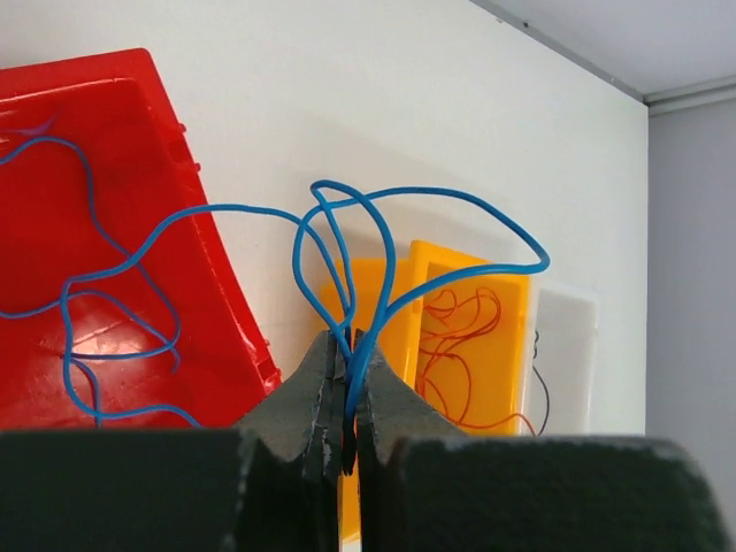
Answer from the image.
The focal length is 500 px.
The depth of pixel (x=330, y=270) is 302 mm.
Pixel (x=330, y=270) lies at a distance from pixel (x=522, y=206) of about 293 mm.
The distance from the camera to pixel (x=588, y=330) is 420 mm.
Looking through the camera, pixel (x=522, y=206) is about 519 mm away.
